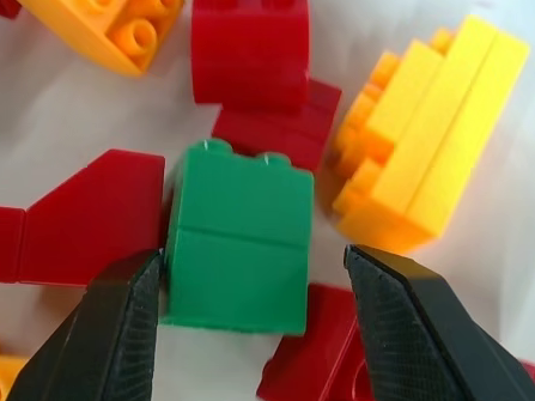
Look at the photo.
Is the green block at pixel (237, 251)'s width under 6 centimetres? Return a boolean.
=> True
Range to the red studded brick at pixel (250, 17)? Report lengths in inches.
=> 4.3 inches.
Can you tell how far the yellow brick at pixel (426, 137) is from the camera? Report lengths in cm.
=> 10.6 centimetres.
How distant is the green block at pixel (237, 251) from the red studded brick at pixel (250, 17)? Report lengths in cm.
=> 5.5 centimetres.
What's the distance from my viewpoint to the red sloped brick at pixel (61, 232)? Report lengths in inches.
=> 3.9 inches.
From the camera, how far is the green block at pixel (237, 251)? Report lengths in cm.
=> 10.2 centimetres.
